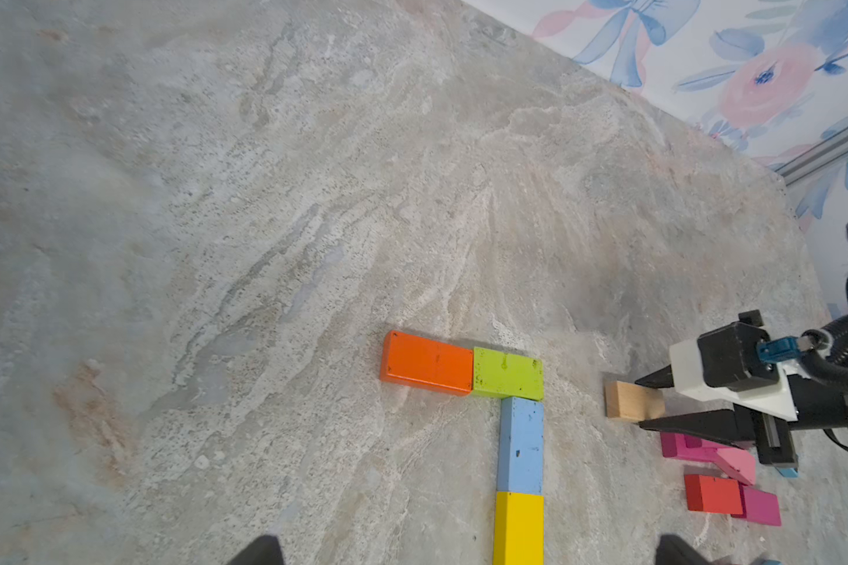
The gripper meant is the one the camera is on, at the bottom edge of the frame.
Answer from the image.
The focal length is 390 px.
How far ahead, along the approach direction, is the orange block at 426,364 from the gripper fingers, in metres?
0.156 metres

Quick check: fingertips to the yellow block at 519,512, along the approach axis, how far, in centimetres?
11.6 centimetres

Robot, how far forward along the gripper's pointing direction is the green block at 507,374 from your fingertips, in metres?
0.178 metres

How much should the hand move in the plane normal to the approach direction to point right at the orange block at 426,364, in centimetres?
left: 2.9 centimetres and down: 4.7 centimetres

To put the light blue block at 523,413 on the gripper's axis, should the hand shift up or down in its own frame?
down

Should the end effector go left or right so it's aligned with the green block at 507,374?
right

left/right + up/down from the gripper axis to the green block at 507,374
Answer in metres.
right: 0.027 metres and down: 0.068 metres

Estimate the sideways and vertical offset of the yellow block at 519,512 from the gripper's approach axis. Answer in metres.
right: 0.033 metres and down: 0.130 metres

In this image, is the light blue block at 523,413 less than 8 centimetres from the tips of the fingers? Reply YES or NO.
NO

